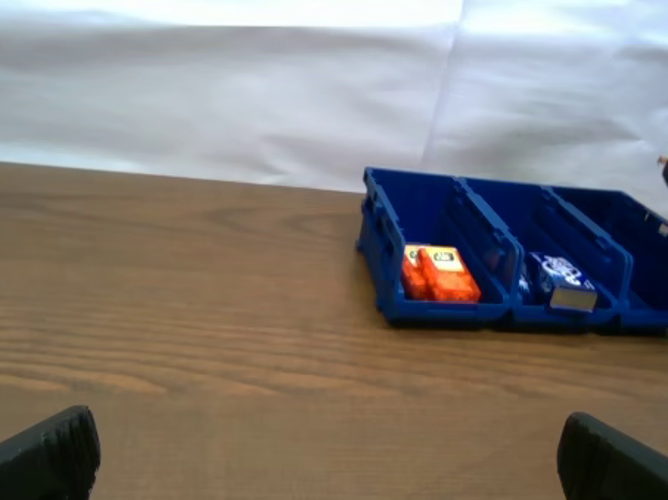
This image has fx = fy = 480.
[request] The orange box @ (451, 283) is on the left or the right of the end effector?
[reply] right
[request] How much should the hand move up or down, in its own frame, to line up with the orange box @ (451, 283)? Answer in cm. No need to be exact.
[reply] 11 cm down
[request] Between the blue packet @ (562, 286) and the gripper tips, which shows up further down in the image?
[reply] the gripper tips
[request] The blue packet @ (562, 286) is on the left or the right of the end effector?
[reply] right
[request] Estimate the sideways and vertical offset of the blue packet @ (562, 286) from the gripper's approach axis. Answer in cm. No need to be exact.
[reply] 18 cm to the right; 11 cm down
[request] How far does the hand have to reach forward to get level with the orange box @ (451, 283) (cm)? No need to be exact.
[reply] 27 cm
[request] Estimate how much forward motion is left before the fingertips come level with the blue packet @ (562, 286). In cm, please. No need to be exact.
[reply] 27 cm
